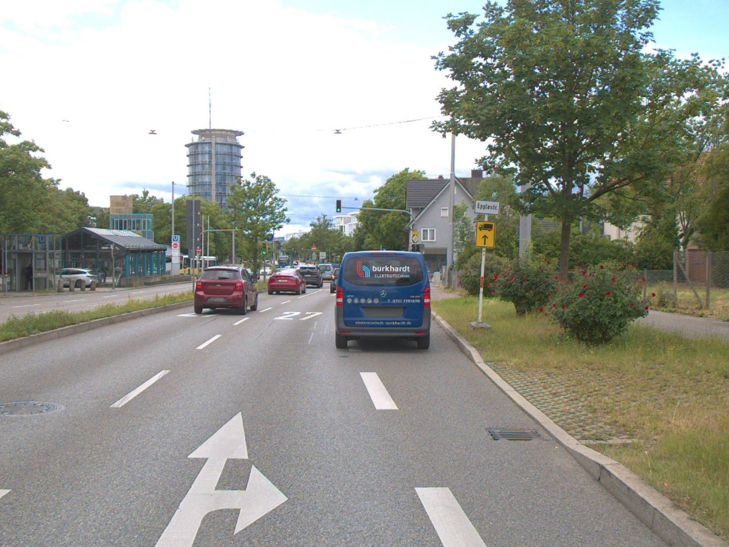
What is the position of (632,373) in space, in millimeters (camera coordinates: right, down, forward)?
(3821, 1355, 10876)

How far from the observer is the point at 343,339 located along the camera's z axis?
1445cm

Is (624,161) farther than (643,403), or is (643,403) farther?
(624,161)

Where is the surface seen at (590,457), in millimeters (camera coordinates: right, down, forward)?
(1831, 1422, 6172)

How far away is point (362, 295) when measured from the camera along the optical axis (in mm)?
13836

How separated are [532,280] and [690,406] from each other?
1371 cm

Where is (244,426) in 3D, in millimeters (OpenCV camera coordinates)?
(-1175, 1421, 7364)

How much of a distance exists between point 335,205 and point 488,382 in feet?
152

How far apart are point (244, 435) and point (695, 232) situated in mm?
46913

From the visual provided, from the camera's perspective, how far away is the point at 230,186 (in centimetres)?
5031

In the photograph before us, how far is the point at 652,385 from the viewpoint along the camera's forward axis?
9.77m

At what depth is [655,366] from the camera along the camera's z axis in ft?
38.6

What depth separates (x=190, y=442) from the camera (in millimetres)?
6721

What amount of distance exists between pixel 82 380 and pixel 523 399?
18.9 ft

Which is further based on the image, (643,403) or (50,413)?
(643,403)

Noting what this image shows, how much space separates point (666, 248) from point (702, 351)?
3943cm

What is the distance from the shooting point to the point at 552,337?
15.3 meters

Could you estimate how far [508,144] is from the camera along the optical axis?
15998 millimetres

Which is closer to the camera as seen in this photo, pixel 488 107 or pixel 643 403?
pixel 643 403

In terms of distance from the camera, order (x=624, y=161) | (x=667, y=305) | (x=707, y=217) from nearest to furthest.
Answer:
(x=624, y=161), (x=667, y=305), (x=707, y=217)

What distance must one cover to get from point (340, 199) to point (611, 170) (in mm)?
41820

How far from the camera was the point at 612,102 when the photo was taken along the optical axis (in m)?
15.2

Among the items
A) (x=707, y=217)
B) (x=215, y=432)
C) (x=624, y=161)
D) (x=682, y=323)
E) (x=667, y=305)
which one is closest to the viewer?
(x=215, y=432)
